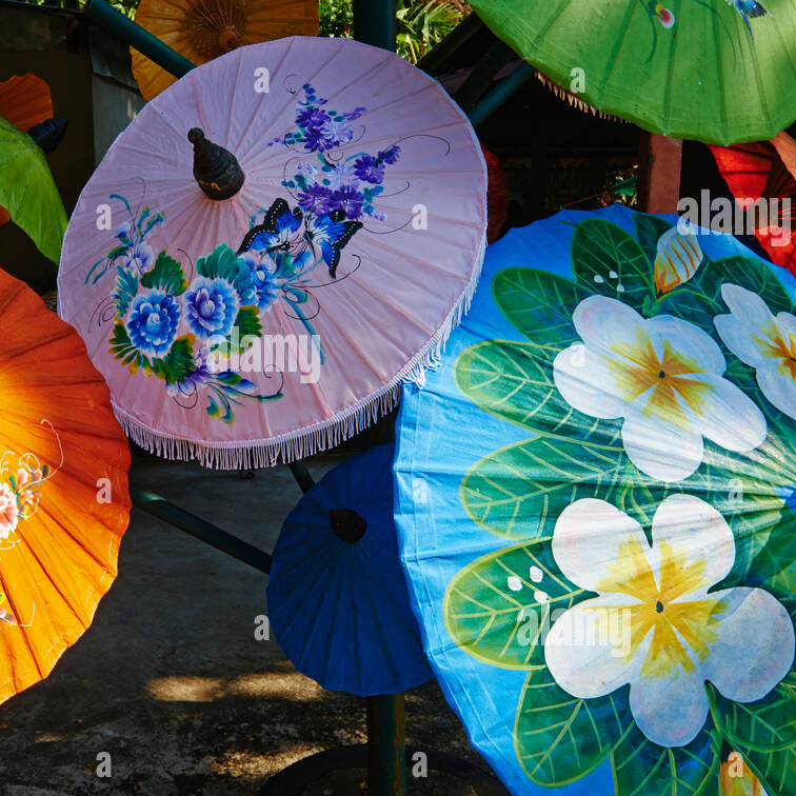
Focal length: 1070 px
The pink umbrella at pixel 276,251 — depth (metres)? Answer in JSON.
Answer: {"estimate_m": 2.10}
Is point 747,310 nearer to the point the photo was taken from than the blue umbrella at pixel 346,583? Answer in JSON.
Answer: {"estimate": true}
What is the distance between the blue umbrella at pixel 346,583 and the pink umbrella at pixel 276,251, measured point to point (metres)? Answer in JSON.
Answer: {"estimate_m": 0.87}
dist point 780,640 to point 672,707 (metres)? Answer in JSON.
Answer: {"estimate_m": 0.23}
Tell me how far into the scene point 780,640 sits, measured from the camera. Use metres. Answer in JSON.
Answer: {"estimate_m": 1.78}
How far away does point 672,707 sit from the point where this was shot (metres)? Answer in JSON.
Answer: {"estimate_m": 1.73}
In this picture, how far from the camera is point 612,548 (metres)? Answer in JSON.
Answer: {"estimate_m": 1.78}
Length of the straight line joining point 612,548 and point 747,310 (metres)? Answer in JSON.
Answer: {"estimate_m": 0.66}
